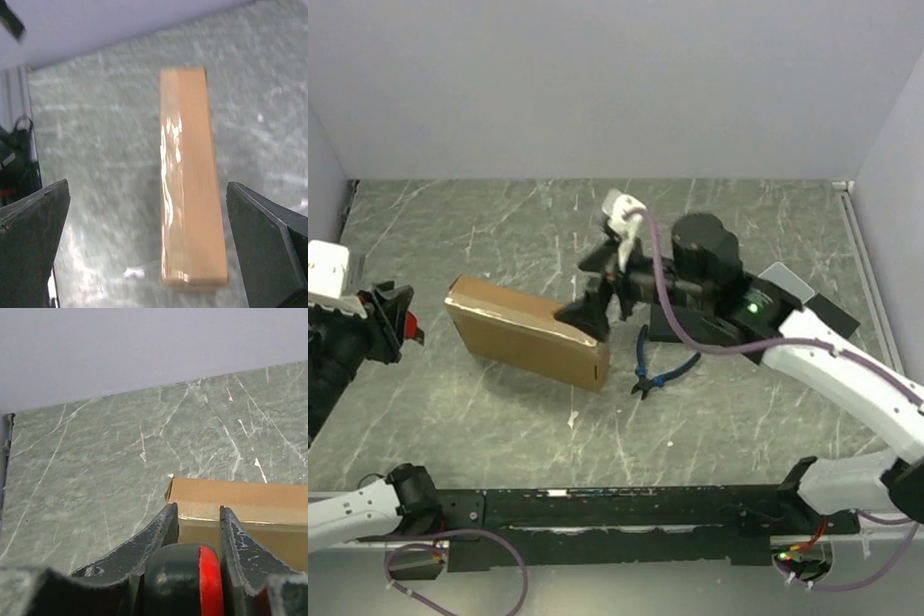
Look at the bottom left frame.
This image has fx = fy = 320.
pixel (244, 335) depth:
734 mm
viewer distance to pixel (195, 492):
409 mm
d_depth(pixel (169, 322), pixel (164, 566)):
619 mm
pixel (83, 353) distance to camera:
735 mm
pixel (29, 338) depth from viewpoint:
697 mm
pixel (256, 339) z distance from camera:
747 mm
